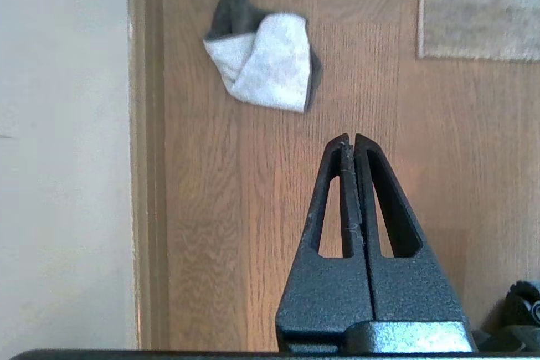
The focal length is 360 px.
Q: 40 centimeters wide hole, the cloth at <257, 46> pass or not
A: Yes
Q: How far away does the cloth at <257, 46> sit from the point where this was shot? Tell me briefly.
A: The cloth at <257, 46> sits about 52.7 centimeters away.
